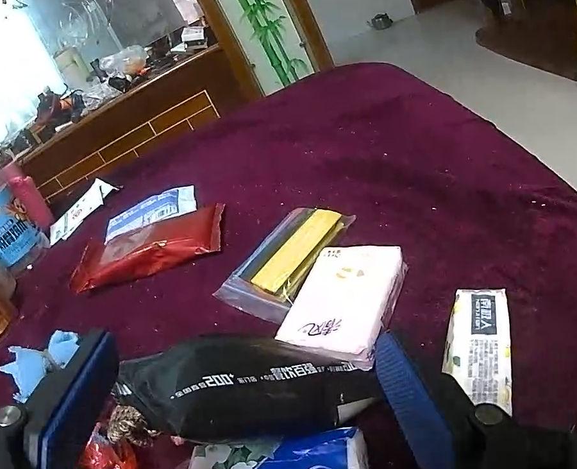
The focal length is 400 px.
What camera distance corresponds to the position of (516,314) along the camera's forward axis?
0.598 feet

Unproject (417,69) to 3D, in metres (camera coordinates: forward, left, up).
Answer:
(2.581, -0.960, 1.179)

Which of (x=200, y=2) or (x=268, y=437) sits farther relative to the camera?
(x=200, y=2)

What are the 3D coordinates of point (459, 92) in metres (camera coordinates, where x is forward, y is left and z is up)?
(2.070, -1.030, 0.821)

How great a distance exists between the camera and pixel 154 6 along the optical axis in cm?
106.9

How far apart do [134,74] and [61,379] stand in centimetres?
124.3

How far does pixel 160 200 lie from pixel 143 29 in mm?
966

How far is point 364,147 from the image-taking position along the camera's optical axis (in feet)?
1.264

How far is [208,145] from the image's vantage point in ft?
1.942

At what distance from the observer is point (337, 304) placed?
0.710ft

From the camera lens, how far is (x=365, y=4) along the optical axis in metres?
3.813

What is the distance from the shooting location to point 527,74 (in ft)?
6.332

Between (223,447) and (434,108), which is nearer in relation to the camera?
(223,447)

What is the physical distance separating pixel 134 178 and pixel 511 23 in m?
2.927

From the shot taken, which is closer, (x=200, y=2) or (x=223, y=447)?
(x=223, y=447)

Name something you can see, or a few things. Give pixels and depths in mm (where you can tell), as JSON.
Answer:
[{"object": "purple table", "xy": [474, 192], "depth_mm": 262}, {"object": "black soft pack", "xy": [243, 387]}, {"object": "pink tissue pack", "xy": [347, 300], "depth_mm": 215}, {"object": "white wipes pack", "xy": [477, 345], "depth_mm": 129}]

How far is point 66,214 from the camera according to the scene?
23.09 inches

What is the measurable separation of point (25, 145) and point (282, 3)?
111.6 cm
